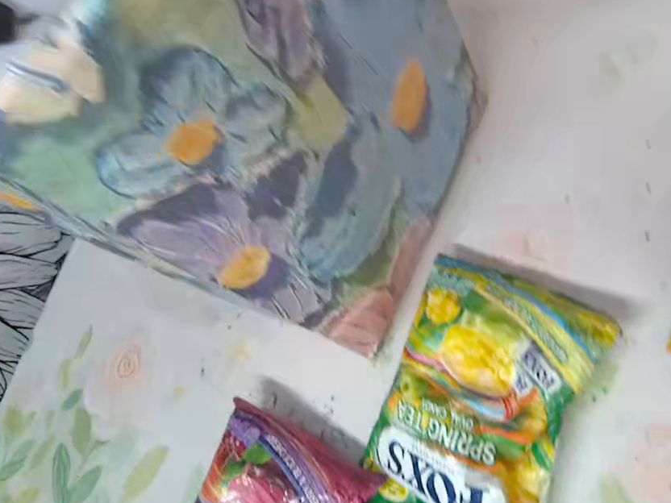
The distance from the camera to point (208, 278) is 267 mm.
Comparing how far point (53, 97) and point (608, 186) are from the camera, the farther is point (608, 186).
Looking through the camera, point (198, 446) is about 459 mm away.
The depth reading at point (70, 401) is 575 mm.
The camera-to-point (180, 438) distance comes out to 474 mm.
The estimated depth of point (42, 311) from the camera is 660 mm.
